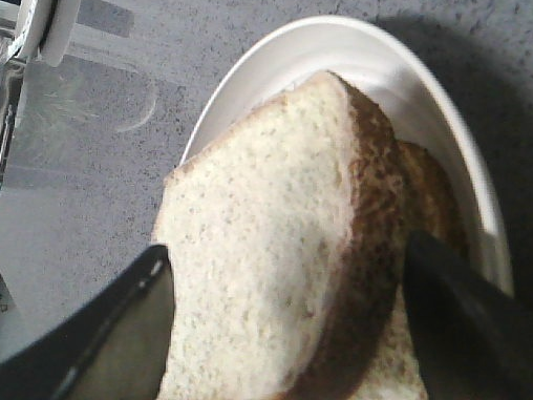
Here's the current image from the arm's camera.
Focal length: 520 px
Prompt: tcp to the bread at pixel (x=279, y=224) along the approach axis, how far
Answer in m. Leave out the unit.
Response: 0.032

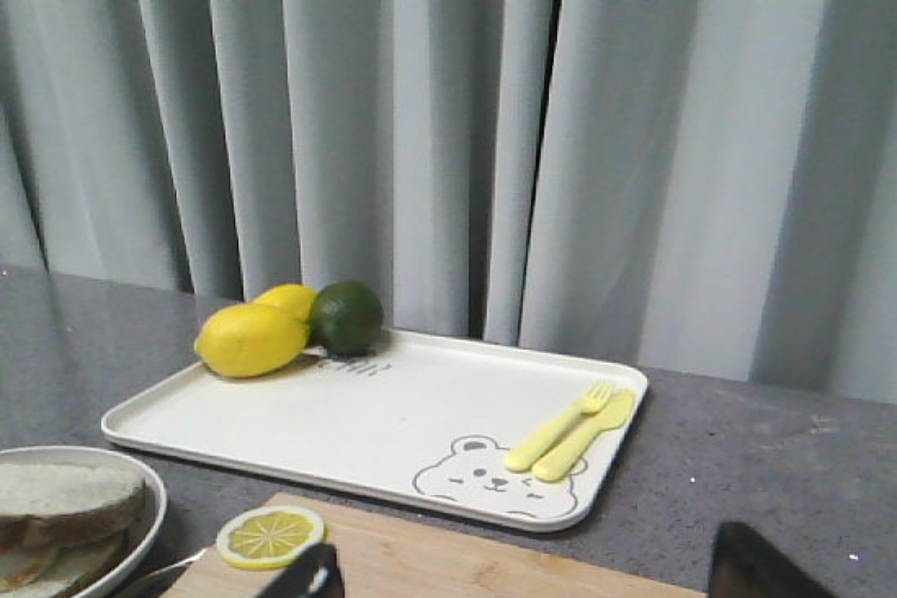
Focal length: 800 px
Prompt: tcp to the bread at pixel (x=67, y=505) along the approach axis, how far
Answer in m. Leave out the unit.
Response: 0.282

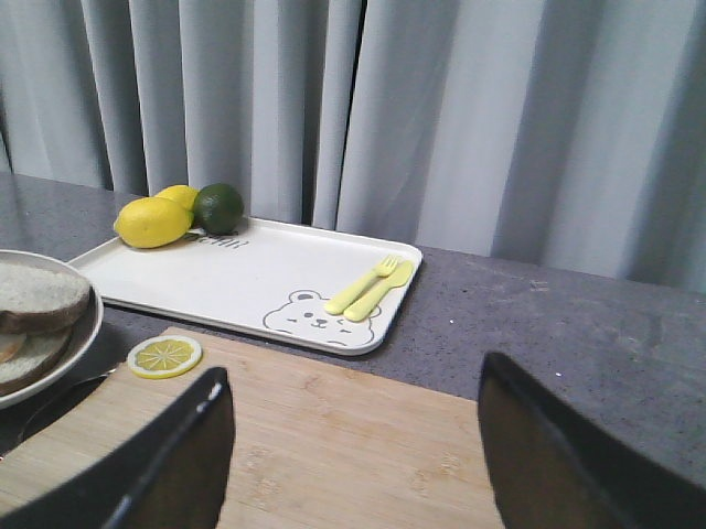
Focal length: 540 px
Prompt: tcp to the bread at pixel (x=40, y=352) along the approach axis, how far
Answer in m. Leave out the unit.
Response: 0.266

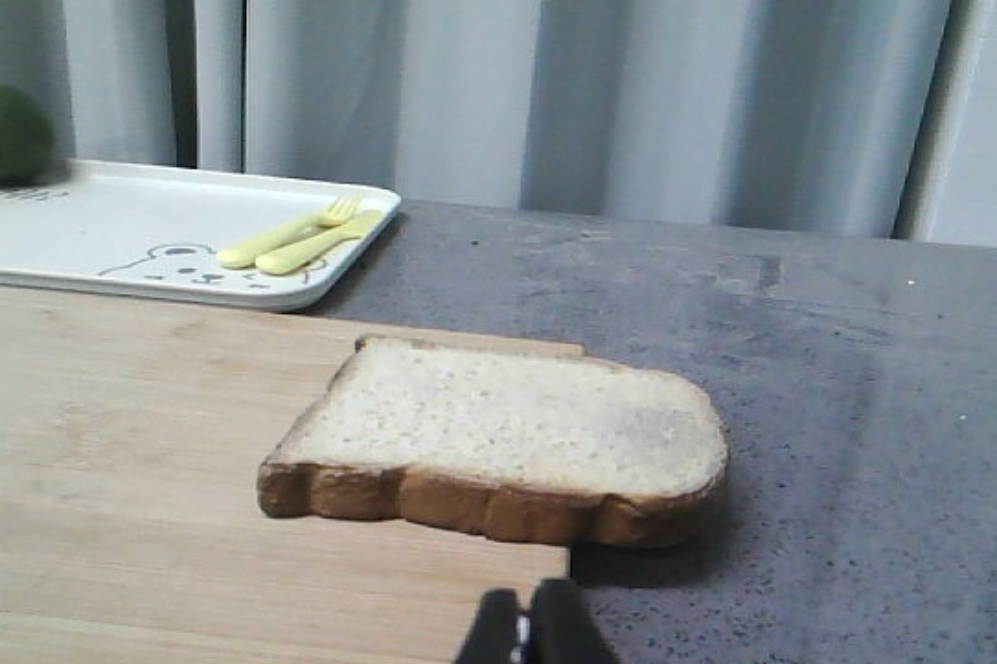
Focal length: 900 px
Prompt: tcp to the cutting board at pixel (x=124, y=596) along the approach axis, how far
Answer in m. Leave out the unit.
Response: 0.099

